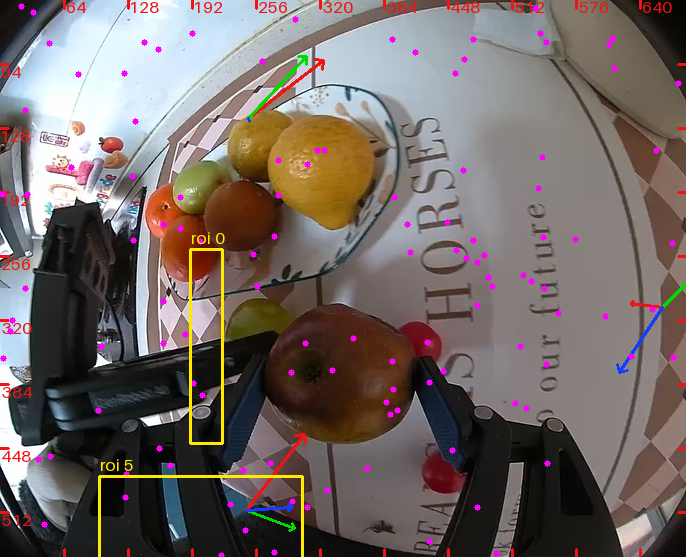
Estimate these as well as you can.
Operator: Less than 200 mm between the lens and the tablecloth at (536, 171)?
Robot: yes
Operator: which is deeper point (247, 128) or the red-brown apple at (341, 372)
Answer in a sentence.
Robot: Of the pair point (247, 128) and the red-brown apple at (341, 372), the one farther out is point (247, 128).
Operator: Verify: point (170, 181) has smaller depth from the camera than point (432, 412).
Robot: no
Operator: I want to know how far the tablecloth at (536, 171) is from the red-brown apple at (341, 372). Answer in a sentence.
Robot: The distance separating the tablecloth at (536, 171) and the red-brown apple at (341, 372) is roughly 160 mm.
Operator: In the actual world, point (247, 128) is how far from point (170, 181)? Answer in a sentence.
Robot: A string stretched from point (247, 128) to point (170, 181) would measure 288 mm.
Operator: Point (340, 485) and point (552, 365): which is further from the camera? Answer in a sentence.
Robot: Of point (340, 485) and point (552, 365), the one sitting further away is point (340, 485).
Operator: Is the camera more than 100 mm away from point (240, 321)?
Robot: yes
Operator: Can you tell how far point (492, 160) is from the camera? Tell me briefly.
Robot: The range from the camera to point (492, 160) is 131 mm.
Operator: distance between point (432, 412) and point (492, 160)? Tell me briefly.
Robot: Going straight from point (432, 412) to point (492, 160) covers 148 mm.
